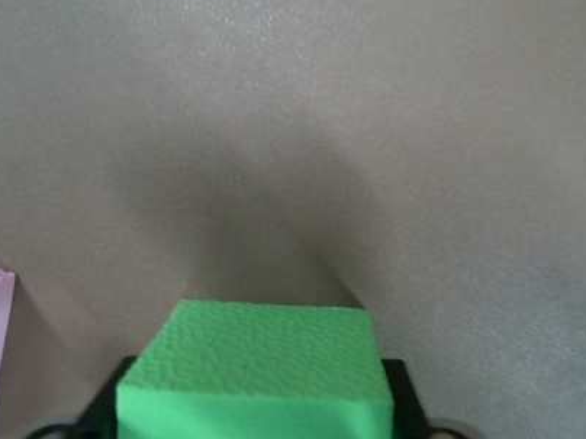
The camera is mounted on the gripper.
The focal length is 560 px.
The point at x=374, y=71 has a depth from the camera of 16.5cm.
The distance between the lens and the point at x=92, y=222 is 17.8cm.
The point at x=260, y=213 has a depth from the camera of 17.5cm.
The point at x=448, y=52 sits 16.3cm from the camera.
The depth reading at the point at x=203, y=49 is 16.6cm.
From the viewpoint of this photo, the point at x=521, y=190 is 17.0cm away.
